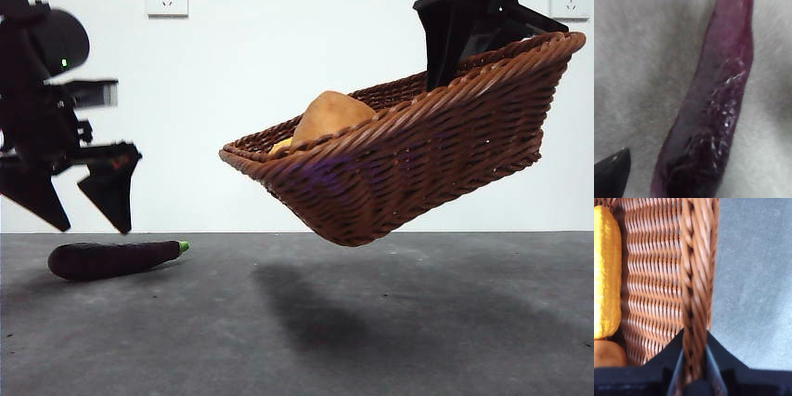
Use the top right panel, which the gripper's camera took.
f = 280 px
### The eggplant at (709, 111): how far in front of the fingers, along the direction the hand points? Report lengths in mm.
Approximately 40 millimetres.

